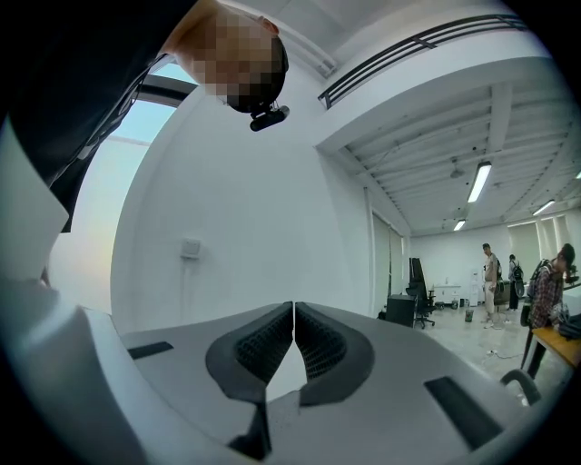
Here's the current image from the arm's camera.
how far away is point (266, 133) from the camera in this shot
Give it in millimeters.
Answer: That's 916 millimeters.
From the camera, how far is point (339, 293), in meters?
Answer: I'd say 1.202 meters.
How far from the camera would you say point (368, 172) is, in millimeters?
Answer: Roughly 1629 millimeters from the viewpoint.
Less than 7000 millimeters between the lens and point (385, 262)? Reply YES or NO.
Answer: YES
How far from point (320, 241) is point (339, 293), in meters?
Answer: I get 0.550 meters.
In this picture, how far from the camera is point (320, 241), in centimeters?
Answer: Roughly 112.0 centimeters.
